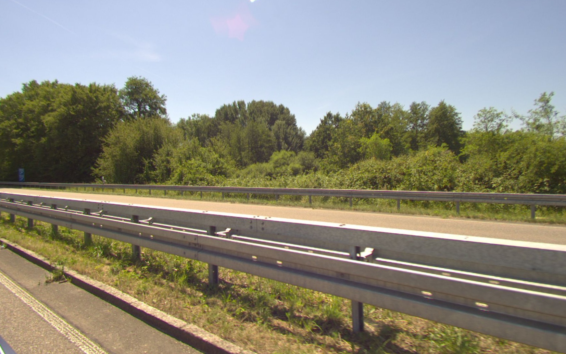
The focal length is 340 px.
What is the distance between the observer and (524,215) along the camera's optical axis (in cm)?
1143

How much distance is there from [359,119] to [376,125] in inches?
97.8

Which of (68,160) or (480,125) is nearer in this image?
(480,125)

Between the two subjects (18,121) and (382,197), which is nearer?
(382,197)

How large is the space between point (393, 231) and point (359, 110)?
30.4 metres

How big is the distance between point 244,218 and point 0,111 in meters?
60.0

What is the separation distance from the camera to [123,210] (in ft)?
48.7

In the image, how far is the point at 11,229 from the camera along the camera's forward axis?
28.4 feet

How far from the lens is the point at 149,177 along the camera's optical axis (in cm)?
3555

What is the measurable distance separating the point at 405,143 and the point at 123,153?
30306 mm

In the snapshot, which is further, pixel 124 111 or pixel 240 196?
pixel 124 111

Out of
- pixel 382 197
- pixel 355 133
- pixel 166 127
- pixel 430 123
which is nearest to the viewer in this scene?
pixel 382 197

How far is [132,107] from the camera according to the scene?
51.8 m

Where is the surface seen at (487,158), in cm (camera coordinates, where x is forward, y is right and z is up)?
(1476, 857, 77)

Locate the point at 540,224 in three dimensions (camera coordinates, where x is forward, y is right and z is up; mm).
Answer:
(9437, 6847, -1221)

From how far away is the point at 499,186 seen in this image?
13.8 meters

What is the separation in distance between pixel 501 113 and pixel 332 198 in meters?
7.88

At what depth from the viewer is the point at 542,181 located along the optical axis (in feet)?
42.5

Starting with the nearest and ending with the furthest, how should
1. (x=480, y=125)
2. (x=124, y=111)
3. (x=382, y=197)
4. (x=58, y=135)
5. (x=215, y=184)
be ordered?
(x=382, y=197)
(x=480, y=125)
(x=215, y=184)
(x=58, y=135)
(x=124, y=111)

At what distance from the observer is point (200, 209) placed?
1445 cm

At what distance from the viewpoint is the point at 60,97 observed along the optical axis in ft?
149

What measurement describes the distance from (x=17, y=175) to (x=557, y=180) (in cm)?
7272

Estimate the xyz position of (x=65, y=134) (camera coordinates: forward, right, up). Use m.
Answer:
(43.10, -28.30, 5.37)
